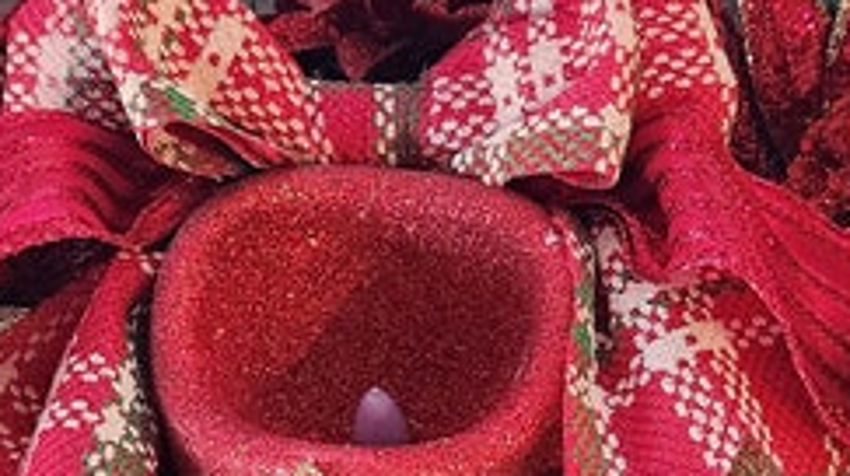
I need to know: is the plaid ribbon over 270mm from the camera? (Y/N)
Y

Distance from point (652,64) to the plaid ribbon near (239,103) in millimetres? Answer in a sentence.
Between the plaid ribbon near (239,103) and point (652,64), the distance is 87mm.

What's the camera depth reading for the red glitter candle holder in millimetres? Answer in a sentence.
The z-distance from the camera to the red glitter candle holder is 618mm.

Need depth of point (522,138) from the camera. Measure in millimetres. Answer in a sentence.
Seen from the camera, point (522,138) lies at a depth of 591mm.

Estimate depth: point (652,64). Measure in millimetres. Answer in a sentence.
Point (652,64) appears at a camera distance of 613mm.

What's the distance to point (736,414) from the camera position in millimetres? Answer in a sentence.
From the lens, point (736,414) is about 596mm away.

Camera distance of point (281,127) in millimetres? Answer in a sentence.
In camera coordinates, point (281,127) has a depth of 604mm.

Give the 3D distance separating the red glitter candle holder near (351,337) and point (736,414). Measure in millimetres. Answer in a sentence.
A straight line from the red glitter candle holder near (351,337) to point (736,414) would be 84mm long.

